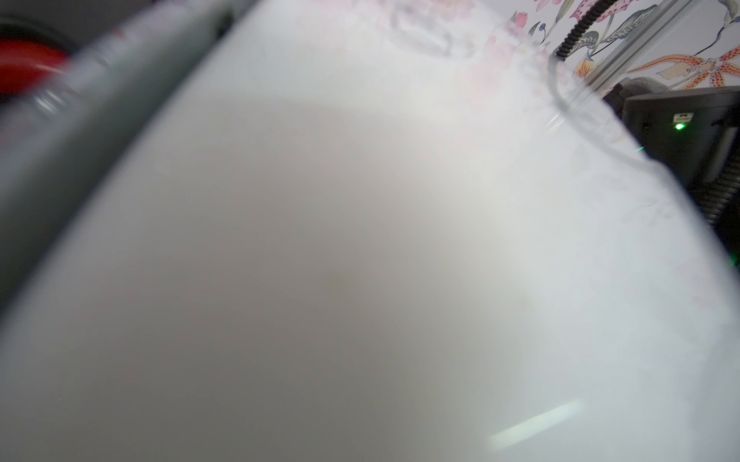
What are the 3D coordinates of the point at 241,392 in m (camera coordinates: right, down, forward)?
(-0.027, 0.034, 0.056)

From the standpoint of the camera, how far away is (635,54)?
56.6 cm

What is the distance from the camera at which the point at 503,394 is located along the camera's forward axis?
0.07m

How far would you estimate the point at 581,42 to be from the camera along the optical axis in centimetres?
54.9

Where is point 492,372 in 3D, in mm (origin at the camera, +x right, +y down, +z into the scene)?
(34, 38, 70)

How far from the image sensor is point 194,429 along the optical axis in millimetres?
53

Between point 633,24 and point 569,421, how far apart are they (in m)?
0.82

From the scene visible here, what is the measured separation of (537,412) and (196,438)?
0.09 metres

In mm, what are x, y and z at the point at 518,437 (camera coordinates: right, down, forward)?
(41, 54, 69)

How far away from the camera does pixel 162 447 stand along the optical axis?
51 mm

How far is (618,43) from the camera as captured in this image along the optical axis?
1.869 feet

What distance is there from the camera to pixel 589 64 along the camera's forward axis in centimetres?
59.7

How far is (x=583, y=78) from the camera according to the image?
62.9 cm

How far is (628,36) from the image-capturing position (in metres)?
0.56
